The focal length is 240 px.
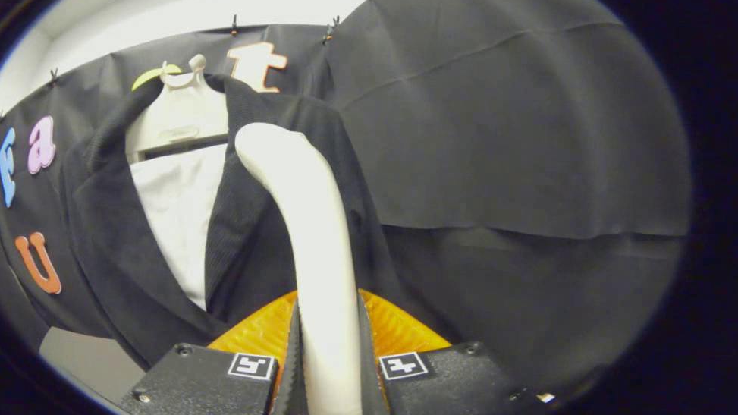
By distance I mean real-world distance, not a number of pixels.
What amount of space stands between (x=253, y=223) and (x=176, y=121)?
0.512ft

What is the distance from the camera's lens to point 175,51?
1.247 feet

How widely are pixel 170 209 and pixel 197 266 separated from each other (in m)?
0.066

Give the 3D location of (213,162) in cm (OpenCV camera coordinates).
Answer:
(-14.4, -4.7, 19.1)

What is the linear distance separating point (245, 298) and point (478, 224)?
1.273 ft

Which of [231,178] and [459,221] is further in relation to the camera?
[459,221]

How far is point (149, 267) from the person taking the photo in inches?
5.47

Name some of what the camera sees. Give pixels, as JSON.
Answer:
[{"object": "steamer handle", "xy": [316, 244]}]

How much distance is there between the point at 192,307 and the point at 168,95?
0.260 metres

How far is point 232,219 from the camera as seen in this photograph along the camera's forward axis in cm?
17.9

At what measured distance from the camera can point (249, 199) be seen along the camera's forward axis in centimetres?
18.6

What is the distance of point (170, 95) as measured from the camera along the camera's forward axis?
17.4cm

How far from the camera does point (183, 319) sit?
0.147 metres

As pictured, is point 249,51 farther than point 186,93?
Yes

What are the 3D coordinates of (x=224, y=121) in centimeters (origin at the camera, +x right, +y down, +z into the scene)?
(-14.5, -10.1, 20.3)

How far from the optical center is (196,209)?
181mm

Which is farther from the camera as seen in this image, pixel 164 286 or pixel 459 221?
pixel 459 221

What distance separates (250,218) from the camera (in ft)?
0.606
